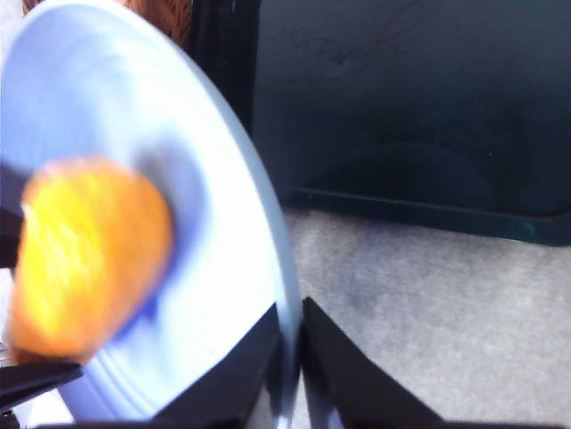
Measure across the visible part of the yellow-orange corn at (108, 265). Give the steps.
Physical size ≈ 5.5 cm
Endpoints: (17, 255), (161, 272)
Size in pixels = √((161 − 17)² + (272 − 255)²) = 145 px
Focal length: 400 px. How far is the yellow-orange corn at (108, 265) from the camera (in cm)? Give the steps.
Depth = focal length × physical size / size in pixels = 400 × 5.5 / 145 = 15.2 cm
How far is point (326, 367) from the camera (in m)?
0.080
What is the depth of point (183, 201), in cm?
14.9
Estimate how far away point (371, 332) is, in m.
0.212
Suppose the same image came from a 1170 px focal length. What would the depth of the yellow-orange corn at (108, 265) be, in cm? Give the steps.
Depth = focal length × physical size / size in pixels = 1170 × 5.5 / 145 = 44.4 cm
